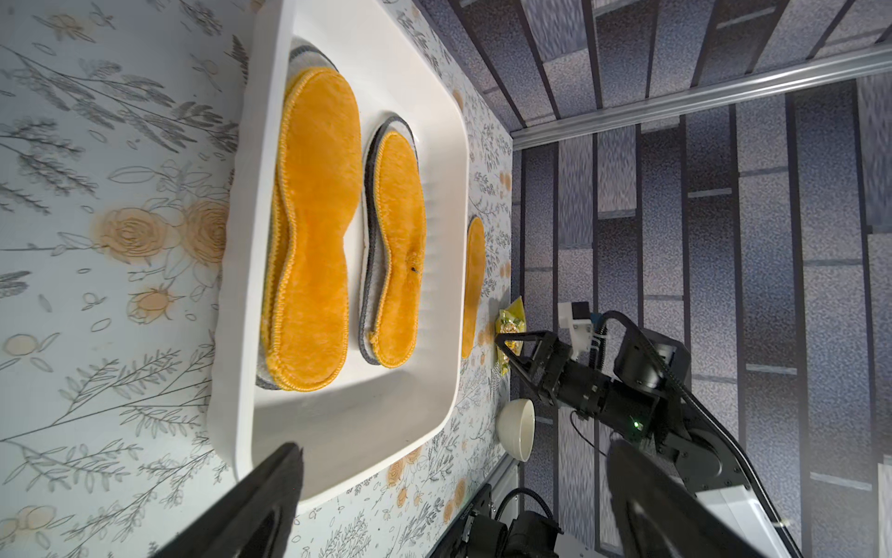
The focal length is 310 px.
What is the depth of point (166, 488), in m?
0.188
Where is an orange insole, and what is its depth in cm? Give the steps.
Location: (317, 190)
Endpoints: (299, 390), (328, 68)
Size in pixels = sqrt((328 - 299)^2 + (390 - 68)^2) = 323 px
Physical size: about 23.5 cm
Depth = focal length * physical size / size in pixels = 310 * 23.5 / 323 = 22.6 cm
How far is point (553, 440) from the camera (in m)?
0.778
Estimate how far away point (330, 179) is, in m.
0.244
